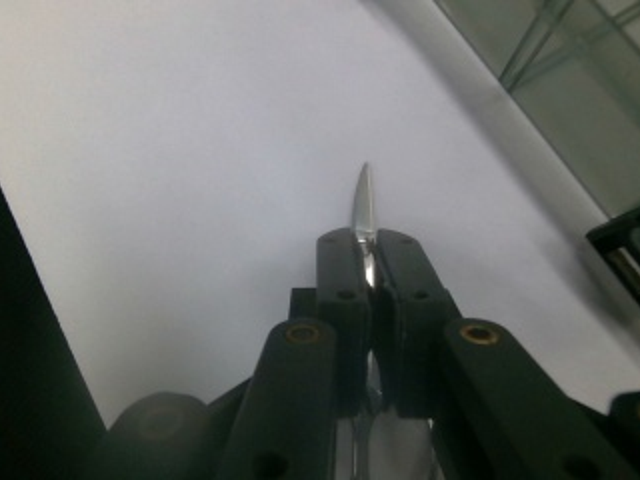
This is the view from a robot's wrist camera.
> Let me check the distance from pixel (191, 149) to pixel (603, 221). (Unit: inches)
4.6 inches.
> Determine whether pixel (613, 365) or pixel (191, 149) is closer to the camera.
Pixel (613, 365).
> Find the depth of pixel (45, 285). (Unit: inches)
4.9 inches.
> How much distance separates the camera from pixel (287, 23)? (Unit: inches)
5.3 inches.
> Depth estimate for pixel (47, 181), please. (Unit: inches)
5.2 inches.
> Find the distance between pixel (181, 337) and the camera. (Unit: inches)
4.7 inches.
